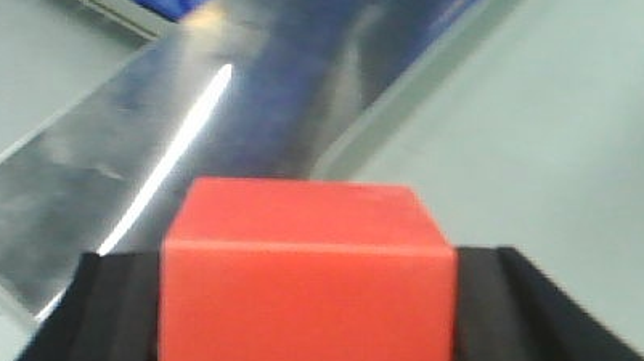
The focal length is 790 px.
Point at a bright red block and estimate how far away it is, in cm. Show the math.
Location: (305, 332)
Endpoints: (158, 339), (455, 339)
Apparent size = 455 - 158 = 297 px
Actual size ≈ 3.5 cm
Distance from the camera = focal length * actual size / apparent size = 790 * 3.5 / 297 = 9.3 cm
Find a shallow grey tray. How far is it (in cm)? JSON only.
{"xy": [619, 117], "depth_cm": 35.2}
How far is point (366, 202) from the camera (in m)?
0.110
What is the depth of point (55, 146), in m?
0.381
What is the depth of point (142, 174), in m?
0.362
